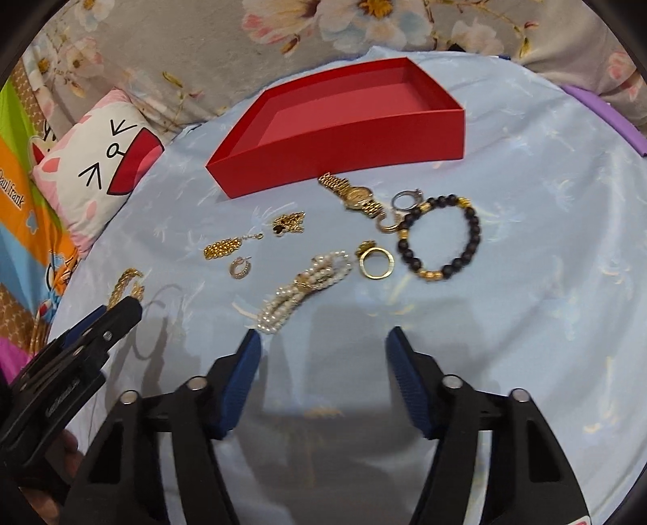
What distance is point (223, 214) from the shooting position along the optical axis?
0.24 meters

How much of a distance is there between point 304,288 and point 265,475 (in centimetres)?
11.1

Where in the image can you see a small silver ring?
(404, 198)

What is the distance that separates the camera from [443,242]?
0.14 metres

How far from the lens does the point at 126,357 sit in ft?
0.57

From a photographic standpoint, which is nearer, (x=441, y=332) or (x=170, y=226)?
(x=441, y=332)

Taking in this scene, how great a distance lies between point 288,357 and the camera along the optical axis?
13.5 centimetres

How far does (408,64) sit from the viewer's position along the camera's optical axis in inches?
10.33

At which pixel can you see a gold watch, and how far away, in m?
[354, 196], 0.183 m

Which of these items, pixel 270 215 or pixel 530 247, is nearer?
pixel 530 247

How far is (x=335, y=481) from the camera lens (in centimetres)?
8.8

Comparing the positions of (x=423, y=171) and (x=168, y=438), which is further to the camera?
(x=423, y=171)

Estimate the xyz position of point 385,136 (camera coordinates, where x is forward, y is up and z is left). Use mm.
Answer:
(176, 109, -49)

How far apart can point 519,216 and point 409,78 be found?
307 millimetres

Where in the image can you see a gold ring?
(376, 263)

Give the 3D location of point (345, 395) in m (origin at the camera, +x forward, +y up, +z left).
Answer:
(0.114, -0.062, -0.010)

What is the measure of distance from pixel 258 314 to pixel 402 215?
0.12 metres

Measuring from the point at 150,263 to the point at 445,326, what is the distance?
29.4 cm

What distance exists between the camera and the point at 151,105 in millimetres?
436

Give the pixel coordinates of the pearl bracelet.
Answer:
(303, 289)

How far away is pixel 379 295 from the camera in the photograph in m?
0.14

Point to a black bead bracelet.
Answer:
[441, 238]
